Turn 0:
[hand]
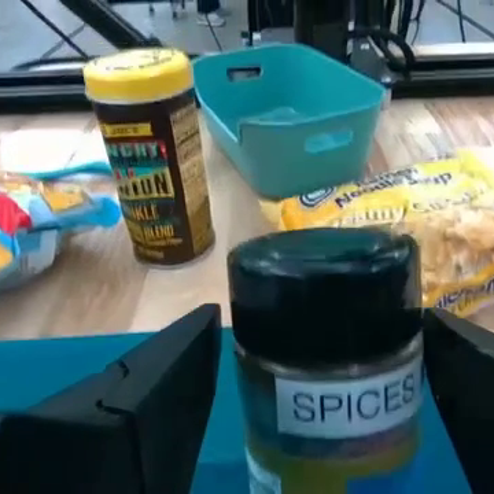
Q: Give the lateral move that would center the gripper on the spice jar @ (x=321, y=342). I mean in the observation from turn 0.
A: Left by 0.3 cm.
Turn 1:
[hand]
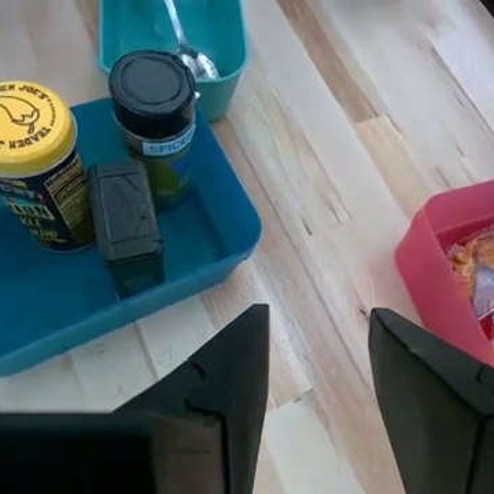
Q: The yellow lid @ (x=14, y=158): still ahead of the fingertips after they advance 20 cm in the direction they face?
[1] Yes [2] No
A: 2
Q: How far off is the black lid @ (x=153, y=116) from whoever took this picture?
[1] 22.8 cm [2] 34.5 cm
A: 1
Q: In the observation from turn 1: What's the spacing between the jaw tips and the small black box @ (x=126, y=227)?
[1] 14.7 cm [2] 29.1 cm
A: 1
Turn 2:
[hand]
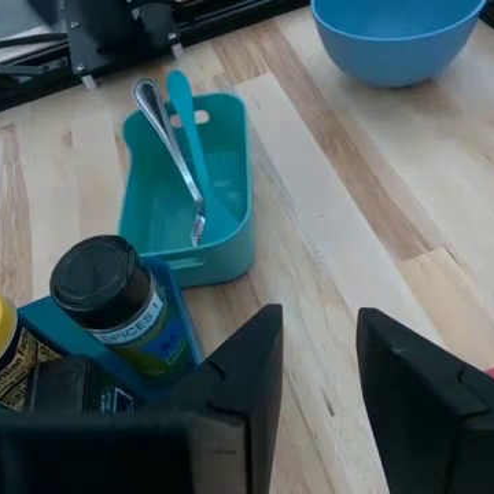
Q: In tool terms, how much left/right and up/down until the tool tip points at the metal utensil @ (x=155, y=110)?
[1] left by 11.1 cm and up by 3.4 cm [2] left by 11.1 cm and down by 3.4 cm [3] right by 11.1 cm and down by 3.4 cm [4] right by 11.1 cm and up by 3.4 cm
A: 1
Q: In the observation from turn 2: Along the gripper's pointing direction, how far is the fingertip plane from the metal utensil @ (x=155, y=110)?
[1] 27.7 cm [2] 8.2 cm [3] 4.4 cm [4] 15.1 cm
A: 1
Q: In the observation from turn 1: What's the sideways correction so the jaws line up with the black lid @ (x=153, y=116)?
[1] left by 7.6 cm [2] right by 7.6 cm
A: 1
